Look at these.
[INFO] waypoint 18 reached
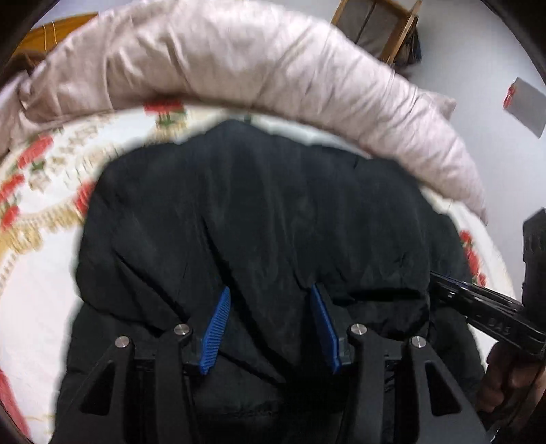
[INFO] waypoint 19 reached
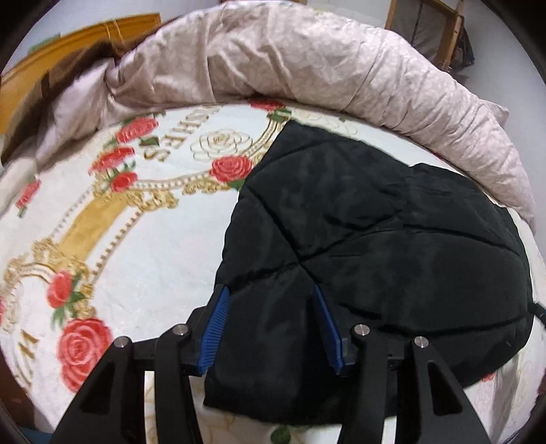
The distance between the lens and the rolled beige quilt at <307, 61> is 13.9 inches.
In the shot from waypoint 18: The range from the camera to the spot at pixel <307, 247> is 5.4 inches.
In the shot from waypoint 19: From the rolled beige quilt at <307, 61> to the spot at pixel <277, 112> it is 6.0 inches.
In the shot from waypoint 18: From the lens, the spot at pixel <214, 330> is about 3.1 inches away.
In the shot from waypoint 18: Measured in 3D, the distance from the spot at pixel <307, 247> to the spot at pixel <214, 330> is 3.2 inches.
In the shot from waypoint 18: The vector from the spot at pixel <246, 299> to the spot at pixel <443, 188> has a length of 25.9 inches.
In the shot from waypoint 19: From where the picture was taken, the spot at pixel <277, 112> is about 16.6 inches away.
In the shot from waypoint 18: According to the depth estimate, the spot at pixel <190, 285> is 4.4 inches from the camera.
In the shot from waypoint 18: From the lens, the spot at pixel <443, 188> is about 18.1 inches away.
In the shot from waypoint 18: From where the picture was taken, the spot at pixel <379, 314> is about 4.7 inches away.
